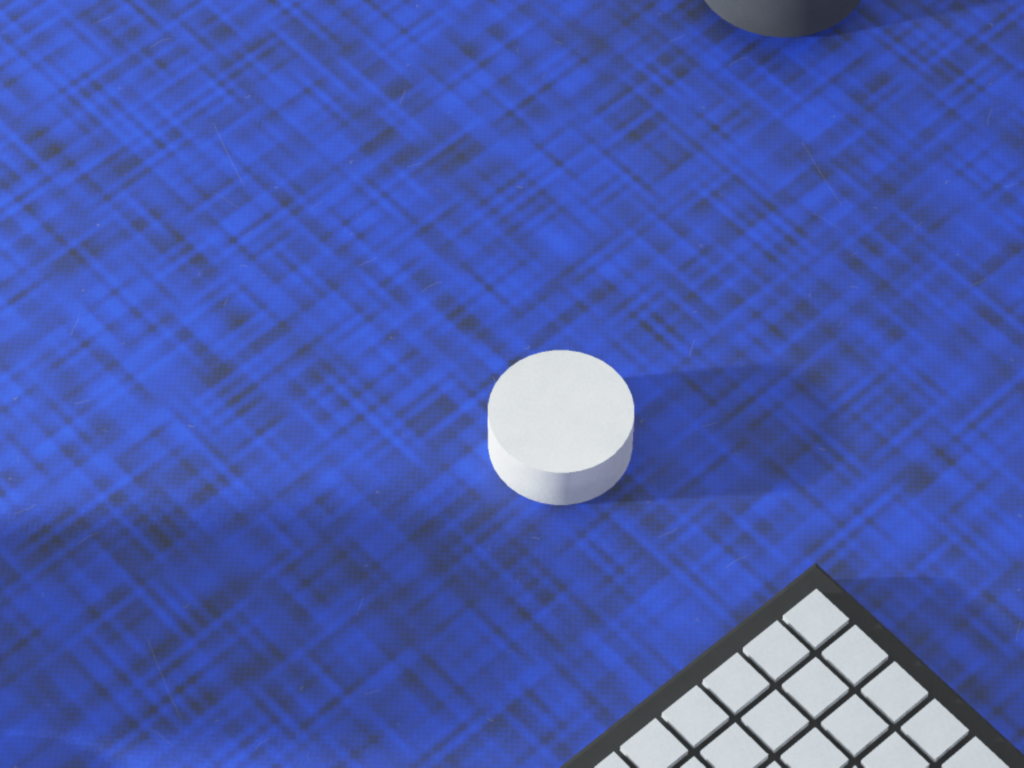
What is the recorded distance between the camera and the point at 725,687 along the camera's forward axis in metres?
1.017

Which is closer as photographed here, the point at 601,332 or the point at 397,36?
the point at 601,332

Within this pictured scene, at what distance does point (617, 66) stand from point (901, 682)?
300 mm

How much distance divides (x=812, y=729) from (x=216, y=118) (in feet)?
1.156

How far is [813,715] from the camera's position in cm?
101.2

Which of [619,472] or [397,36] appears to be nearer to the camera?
[619,472]

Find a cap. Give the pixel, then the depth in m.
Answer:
(560, 427), 1.070 m

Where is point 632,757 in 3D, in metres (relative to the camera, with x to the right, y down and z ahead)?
(0.040, 0.125, 1.003)

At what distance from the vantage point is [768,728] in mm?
1009

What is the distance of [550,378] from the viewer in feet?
3.548

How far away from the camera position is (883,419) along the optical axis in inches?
43.22

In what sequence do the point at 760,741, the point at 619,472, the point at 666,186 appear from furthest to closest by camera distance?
the point at 666,186
the point at 619,472
the point at 760,741

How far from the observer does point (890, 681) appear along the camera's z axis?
1.018m

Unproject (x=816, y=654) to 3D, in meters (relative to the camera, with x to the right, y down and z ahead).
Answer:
(0.104, 0.093, 1.028)

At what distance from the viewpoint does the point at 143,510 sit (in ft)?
3.533

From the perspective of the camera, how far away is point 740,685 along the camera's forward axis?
1018mm

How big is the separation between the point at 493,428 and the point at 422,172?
137 mm

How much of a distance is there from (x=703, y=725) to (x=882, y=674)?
65mm
